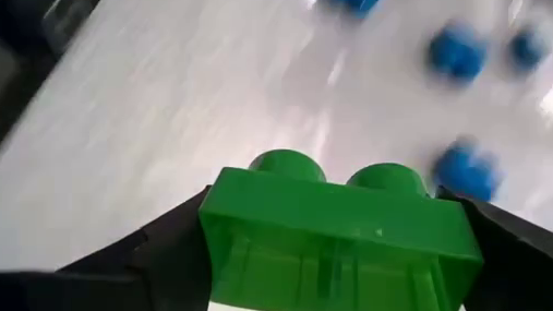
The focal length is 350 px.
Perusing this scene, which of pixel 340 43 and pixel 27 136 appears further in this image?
pixel 340 43

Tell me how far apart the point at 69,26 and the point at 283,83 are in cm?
19.8

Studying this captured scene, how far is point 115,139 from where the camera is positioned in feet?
0.983

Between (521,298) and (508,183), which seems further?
(508,183)

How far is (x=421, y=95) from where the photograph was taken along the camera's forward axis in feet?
1.389

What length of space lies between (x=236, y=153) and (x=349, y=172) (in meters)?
0.119

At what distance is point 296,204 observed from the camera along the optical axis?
0.082 meters

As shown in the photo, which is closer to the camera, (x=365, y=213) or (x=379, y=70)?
(x=365, y=213)

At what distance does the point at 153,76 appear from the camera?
12.77 inches

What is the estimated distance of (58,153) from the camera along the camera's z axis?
0.932 feet

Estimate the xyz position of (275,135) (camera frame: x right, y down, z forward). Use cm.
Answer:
(0.0, -1.9, 34.6)

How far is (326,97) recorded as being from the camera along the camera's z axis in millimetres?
378

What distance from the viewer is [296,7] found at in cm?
39.8

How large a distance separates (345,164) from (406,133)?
94 millimetres

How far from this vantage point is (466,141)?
42.6 cm

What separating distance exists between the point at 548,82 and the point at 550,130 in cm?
8.6

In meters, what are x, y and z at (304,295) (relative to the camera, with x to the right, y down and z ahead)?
(0.007, 0.033, 0.085)
